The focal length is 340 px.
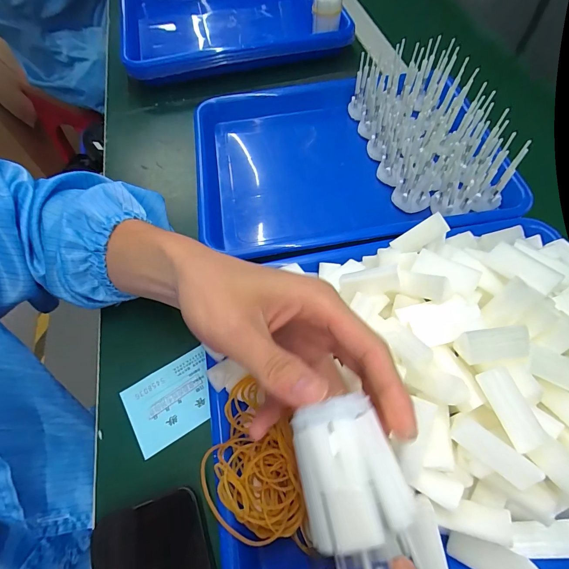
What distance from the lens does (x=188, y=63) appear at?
1.551 feet

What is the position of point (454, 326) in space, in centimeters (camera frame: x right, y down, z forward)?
(11.4, 2.8, 22.5)

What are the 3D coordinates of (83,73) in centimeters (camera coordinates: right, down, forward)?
(-49.5, -52.0, 83.3)

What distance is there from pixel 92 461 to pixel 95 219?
213mm

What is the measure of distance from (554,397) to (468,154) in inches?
10.37

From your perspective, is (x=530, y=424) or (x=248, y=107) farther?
(x=248, y=107)

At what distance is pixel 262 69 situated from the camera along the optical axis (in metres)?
0.502

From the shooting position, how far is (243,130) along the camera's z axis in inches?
17.97

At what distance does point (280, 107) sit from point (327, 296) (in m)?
0.357

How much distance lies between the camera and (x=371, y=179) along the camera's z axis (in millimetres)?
387

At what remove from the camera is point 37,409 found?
0.863 feet

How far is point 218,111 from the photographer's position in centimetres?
43.4

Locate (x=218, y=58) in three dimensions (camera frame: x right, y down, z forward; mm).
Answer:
(-92, -314, 469)

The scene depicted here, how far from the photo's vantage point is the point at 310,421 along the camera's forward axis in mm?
147

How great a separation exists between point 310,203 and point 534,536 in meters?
0.328

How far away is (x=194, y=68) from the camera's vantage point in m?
0.478

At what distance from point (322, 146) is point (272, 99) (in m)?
0.091

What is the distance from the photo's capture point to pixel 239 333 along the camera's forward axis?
0.551ft

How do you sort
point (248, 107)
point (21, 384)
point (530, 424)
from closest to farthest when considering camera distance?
1. point (530, 424)
2. point (21, 384)
3. point (248, 107)

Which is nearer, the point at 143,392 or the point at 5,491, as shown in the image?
the point at 5,491

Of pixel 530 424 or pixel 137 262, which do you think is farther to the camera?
pixel 137 262

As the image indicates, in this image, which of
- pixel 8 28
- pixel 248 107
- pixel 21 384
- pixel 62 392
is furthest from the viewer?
pixel 8 28

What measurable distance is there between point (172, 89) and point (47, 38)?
54.6cm
